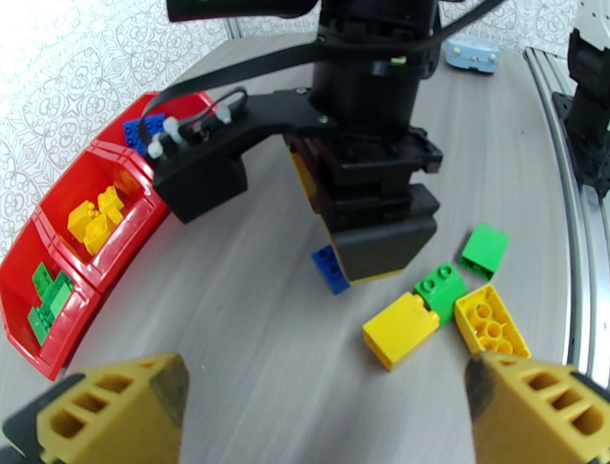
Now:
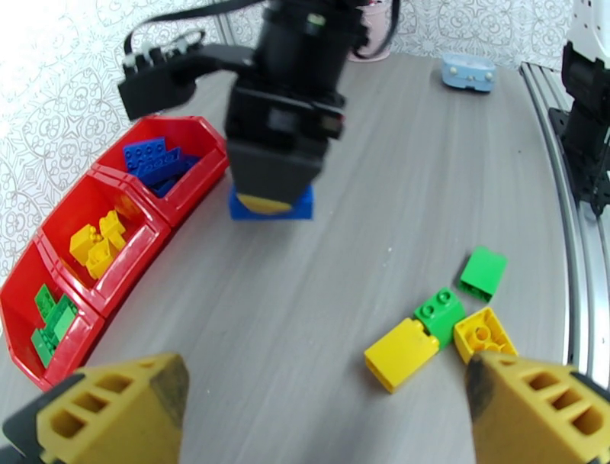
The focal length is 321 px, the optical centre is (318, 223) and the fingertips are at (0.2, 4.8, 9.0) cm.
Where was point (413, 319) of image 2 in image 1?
[413, 293]
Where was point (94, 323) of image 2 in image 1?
[90, 298]
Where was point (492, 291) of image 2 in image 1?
[494, 269]
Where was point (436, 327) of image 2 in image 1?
[437, 303]
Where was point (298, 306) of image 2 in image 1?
[296, 278]
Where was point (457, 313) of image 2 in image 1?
[458, 289]
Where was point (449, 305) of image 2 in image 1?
[450, 280]
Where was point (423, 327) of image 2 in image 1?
[423, 301]
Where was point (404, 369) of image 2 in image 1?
[404, 345]
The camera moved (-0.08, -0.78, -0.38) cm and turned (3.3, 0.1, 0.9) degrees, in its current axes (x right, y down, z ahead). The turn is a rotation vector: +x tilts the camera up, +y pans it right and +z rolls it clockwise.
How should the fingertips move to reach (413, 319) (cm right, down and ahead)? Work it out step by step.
Same point in image 1: (413, 293)
Lens distortion: small
Without the rotation = (413, 293) rotated by (-3.3, -0.1, -0.9) degrees = (415, 311)
Disparity in y = 311 - 319 = -8 px, too small to triangulate
Depth by eye ≈ 20.7 cm
Right of the camera ≈ 6.6 cm
Down from the camera ≈ 6.6 cm
Offset = (right, down, depth) - fingertips = (6.6, 6.6, 20.7) - (0.2, 4.8, 9.0) = (6.4, 1.8, 11.7) cm
Between the fingers? no
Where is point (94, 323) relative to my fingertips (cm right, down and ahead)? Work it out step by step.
Same point in image 1: (90, 298)
Lens distortion: small
Without the rotation = (90, 298) rotated by (-3.3, -0.1, -0.9) degrees = (87, 322)
Disparity in x = 87 - 94 = -7 px, too small to triangulate
Depth by eye ≈ 23.5 cm
Right of the camera ≈ -21.7 cm
Down from the camera ≈ 9.7 cm
Offset = (right, down, depth) - fingertips = (-21.7, 9.7, 23.5) - (0.2, 4.8, 9.0) = (-21.9, 4.9, 14.5) cm
Between the fingers? no
